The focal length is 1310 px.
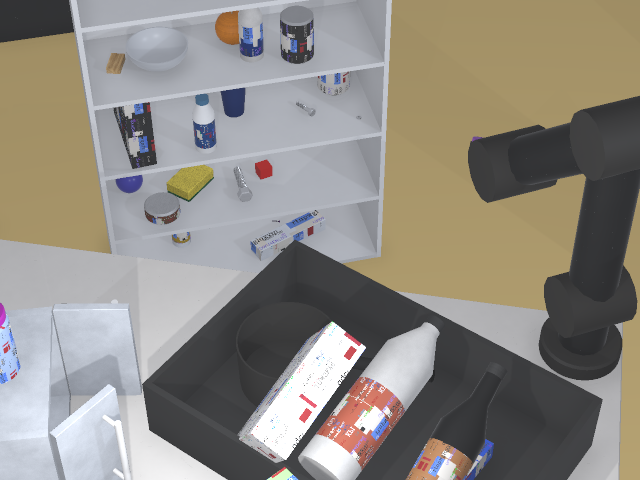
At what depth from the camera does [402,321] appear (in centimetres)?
221.6

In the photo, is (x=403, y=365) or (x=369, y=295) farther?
(x=369, y=295)

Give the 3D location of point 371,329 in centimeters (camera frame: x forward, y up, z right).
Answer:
(228.6, -15.7, 9.0)

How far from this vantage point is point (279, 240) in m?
3.325

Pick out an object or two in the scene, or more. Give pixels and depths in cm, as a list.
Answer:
- bottle [373, 405]: 195.4 cm

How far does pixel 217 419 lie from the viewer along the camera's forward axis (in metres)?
2.154

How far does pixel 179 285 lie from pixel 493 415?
2.029 feet

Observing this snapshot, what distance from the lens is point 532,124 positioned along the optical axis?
3723mm

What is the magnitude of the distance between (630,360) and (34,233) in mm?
1546

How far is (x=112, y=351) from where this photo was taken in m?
2.110

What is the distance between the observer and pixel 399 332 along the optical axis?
2.240 metres

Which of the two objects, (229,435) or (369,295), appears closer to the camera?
(229,435)

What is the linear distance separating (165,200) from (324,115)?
0.433 metres

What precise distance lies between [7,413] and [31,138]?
190.3 cm

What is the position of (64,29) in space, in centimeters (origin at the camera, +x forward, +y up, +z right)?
(402.9, 64.9, -78.8)

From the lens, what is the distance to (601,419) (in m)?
2.156

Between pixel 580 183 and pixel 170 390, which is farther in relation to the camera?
pixel 580 183

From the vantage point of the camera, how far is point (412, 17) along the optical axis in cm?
409.5
